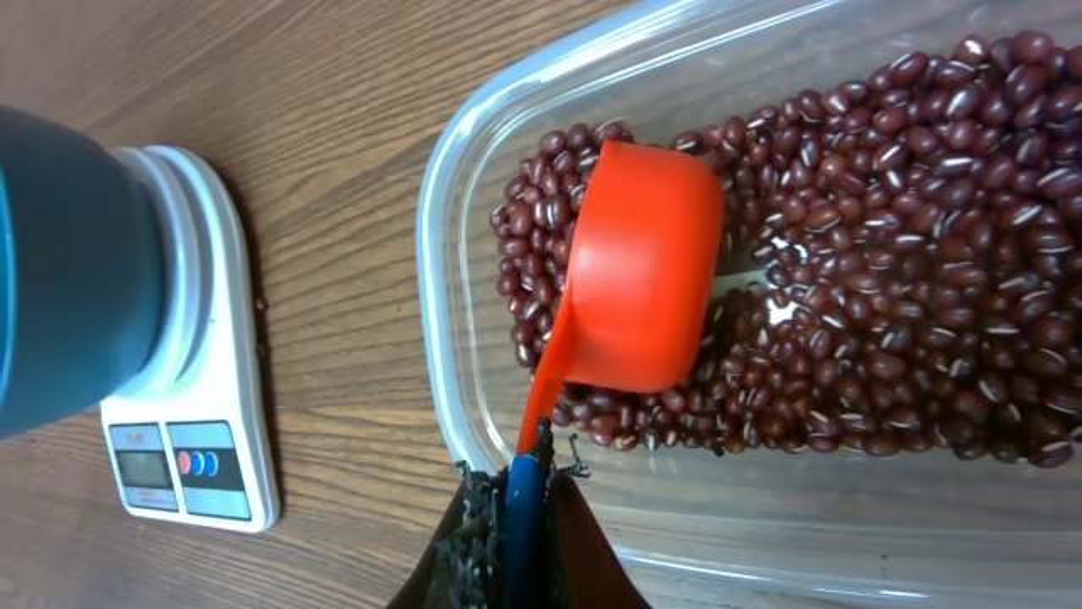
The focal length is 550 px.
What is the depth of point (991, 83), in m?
0.111
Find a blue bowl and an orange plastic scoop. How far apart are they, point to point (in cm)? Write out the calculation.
Blue bowl: at (80, 239), depth ≈ 23.2 cm
Orange plastic scoop: at (621, 347), depth ≈ 12.2 cm
Gap in the image plane ≈ 21.7 cm
Depth gap = 23.2 − 12.2 = 11.0 cm
Total distance = √(gap in the image plane² + depth gap²) = √(21.7² + 11.0²) = 24.3 cm
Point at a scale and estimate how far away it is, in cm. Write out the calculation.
Position in the image: (181, 416)
Edge pixels: (149, 148), (198, 524)
Size in pixels = √((198 − 149)² + (524 − 148)²) = 379 px
True size ≈ 21.1 cm
Distance from the camera = focal length × true size ÷ size in pixels = 550 × 21.1 ÷ 379 = 30.6 cm
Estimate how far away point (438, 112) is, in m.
0.235
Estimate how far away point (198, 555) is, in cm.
34.0
